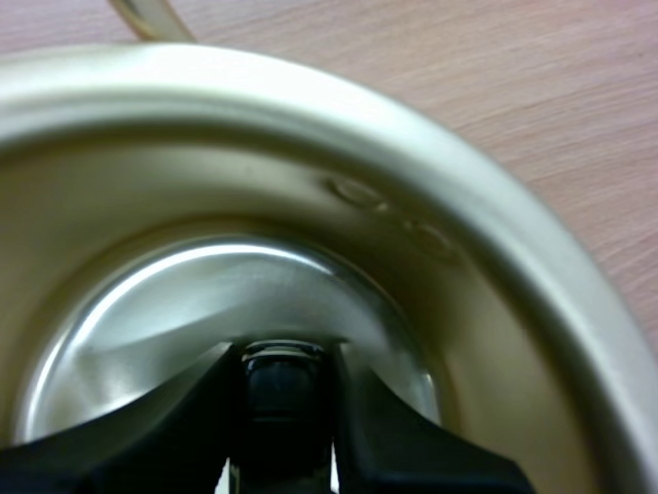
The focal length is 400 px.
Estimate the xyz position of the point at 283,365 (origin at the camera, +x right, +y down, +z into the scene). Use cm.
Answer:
(-1.2, 3.0, 10.3)

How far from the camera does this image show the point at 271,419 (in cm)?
10.1

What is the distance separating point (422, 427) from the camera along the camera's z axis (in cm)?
6.7

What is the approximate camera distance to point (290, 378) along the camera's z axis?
0.10 meters

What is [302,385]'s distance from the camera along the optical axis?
103mm

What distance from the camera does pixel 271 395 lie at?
4.02 inches

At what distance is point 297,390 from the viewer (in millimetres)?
102

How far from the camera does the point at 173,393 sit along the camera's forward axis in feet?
0.27

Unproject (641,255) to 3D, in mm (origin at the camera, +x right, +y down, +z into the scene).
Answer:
(94, 1, 120)

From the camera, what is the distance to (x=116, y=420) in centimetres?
6.9

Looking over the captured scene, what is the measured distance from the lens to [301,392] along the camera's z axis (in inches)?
4.03
